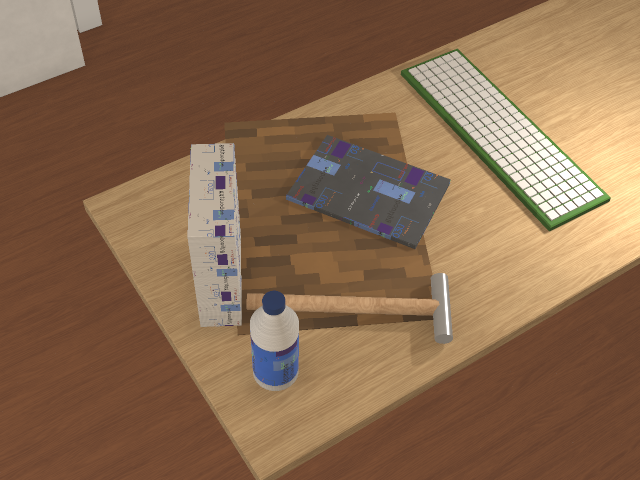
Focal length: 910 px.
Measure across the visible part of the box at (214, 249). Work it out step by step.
True size ≈ 26.8 cm
Edges: (213, 144), (215, 325)
Size in the image = √((215 − 213)² + (325 − 144)²) = 181 px
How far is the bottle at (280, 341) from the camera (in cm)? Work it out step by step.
True size ≈ 6.3 cm
Edges: (251, 341), (298, 341)
Size in the image = 298 − 251 = 47 px
Distance from the camera = focal length × true size / size in the image = 910 × 6.3 / 47 = 122.0 cm
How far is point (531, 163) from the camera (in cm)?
155.2
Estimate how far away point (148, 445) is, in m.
2.007
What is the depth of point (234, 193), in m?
1.234
